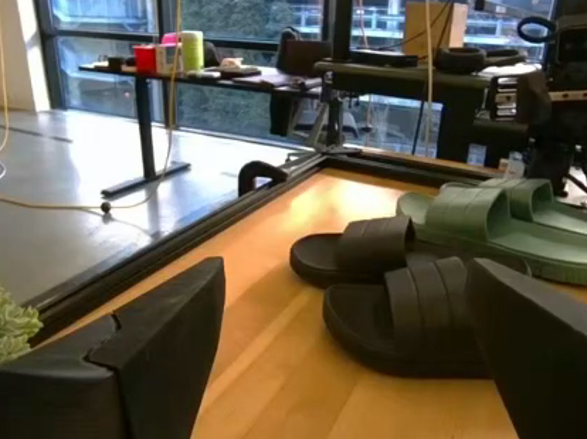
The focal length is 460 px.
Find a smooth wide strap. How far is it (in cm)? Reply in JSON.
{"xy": [375, 240], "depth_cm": 45.0}
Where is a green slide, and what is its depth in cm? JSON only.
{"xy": [462, 218], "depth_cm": 53.7}
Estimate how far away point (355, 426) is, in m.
0.30
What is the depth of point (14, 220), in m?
2.65
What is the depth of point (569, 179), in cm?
71.3
